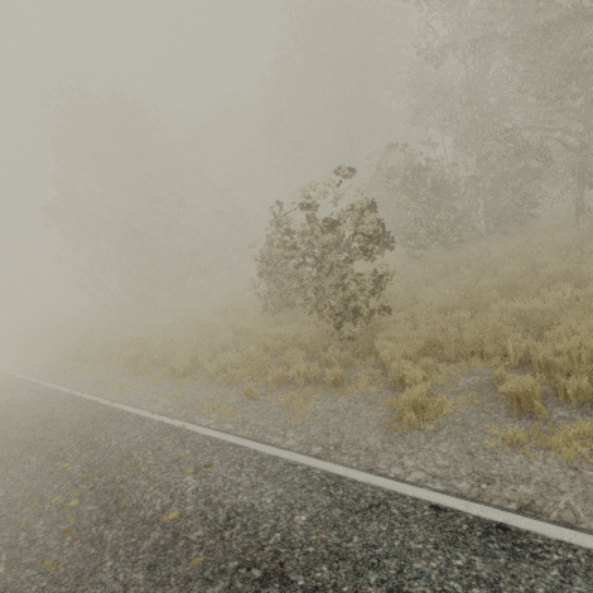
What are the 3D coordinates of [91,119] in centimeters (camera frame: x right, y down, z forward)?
(-1367, -1161, 2709)

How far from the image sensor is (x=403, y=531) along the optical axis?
3.67 m

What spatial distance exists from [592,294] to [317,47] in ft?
83.1

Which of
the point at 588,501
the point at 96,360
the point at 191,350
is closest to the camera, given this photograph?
the point at 588,501

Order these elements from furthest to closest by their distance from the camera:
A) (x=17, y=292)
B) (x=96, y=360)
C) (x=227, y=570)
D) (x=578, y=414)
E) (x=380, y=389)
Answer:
(x=17, y=292) → (x=96, y=360) → (x=380, y=389) → (x=578, y=414) → (x=227, y=570)

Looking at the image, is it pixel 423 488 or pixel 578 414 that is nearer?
pixel 423 488

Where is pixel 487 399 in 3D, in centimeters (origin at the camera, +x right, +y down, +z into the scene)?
(279, 154, 602)

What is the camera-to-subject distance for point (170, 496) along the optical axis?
192 inches

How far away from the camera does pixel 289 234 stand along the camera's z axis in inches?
361

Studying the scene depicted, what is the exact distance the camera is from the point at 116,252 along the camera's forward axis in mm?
24173

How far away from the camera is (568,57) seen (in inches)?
474

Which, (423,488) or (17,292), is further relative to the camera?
(17,292)

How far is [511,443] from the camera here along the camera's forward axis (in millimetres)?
4905

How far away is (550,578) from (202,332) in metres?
11.8

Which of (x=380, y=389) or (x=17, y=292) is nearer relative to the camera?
(x=380, y=389)

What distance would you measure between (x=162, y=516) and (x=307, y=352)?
6.26 meters

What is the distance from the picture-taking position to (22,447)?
24.4ft

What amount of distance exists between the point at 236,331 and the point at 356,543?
376 inches

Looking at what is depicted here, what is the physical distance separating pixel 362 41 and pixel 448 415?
94.8 ft

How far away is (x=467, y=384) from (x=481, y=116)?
14129 millimetres

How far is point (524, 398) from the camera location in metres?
5.46

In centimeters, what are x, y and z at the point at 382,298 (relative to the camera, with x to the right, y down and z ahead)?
(176, 8, 856)

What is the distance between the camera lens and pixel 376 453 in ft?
17.2
